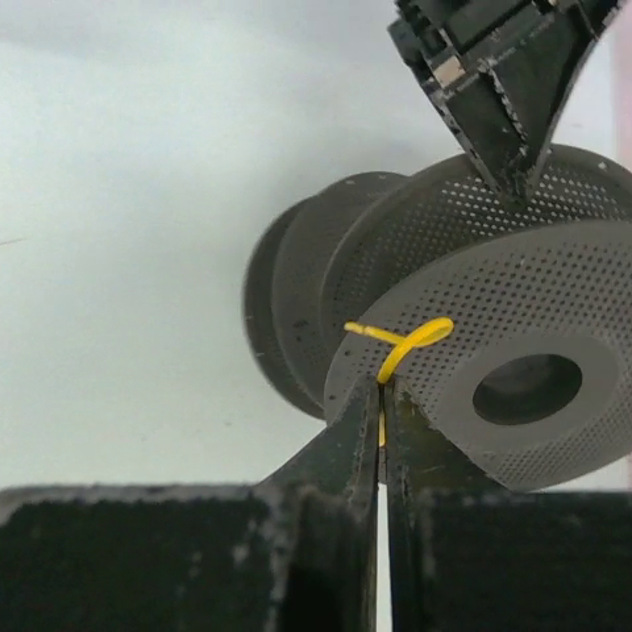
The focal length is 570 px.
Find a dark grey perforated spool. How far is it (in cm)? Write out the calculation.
Pixel: (328, 216)
Edge pixels: (286, 361), (357, 174)
Apparent size = √((357 - 286)² + (361 - 174)²) = 200 px
Actual size ≈ 14.7 cm
Depth = focal length × actual size / apparent size = 570 × 14.7 / 200 = 41.9 cm
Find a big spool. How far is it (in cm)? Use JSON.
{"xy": [583, 299], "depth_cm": 23.3}
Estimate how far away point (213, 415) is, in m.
0.419
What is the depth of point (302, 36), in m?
0.477
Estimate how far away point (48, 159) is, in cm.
36.9
